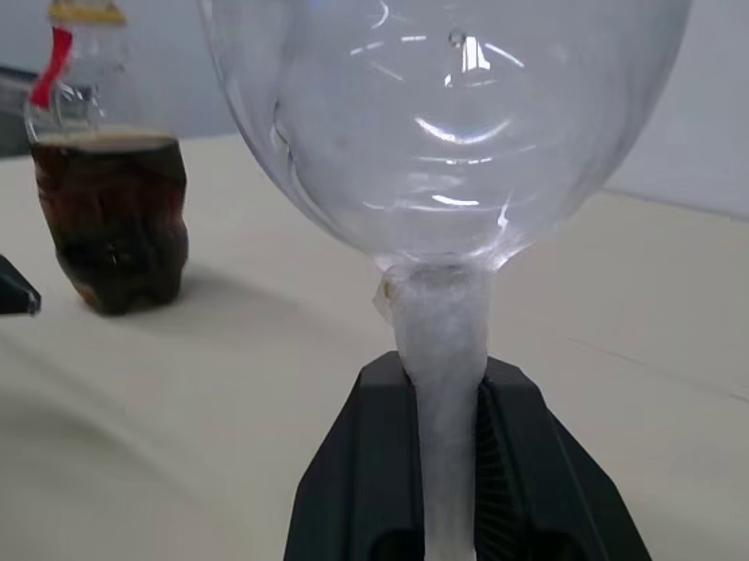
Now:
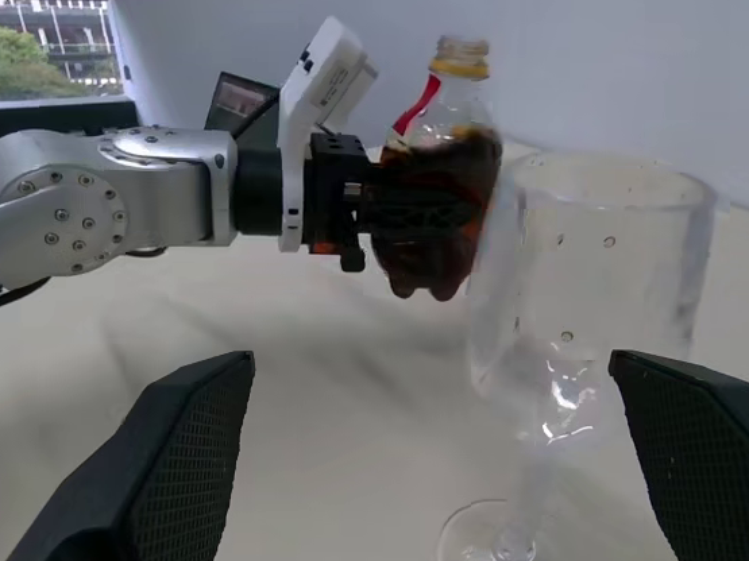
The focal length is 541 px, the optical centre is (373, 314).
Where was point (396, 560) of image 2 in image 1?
out of view
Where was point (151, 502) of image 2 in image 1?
on the gripper
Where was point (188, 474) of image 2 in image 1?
on the gripper
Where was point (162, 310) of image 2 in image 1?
out of view
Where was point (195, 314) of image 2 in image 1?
out of view
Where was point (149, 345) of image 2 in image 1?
out of view
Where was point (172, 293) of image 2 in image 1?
out of view
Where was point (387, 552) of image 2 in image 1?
out of view
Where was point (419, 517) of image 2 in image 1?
out of view
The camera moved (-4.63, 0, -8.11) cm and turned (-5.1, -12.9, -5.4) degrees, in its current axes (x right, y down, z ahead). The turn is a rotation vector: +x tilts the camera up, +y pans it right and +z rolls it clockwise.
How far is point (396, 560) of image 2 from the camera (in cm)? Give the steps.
In image 1: out of view, so can't triangulate
Estimated depth ~ 22.3 cm
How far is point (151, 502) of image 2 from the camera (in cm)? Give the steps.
In image 1: it moves with the camera, so can't triangulate
Estimated depth ~ 6.2 cm
